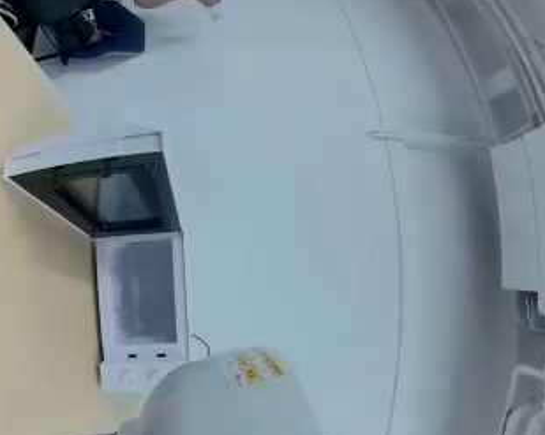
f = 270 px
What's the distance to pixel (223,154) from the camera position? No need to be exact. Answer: Looks like 1.3 m.
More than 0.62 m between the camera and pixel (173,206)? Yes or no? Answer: no
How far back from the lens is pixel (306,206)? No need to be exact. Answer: Approximately 1.3 m.
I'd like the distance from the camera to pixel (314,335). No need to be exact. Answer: 1.2 m, roughly.
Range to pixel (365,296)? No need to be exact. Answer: I'd estimate 1.3 m.
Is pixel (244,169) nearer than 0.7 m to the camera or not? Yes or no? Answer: no
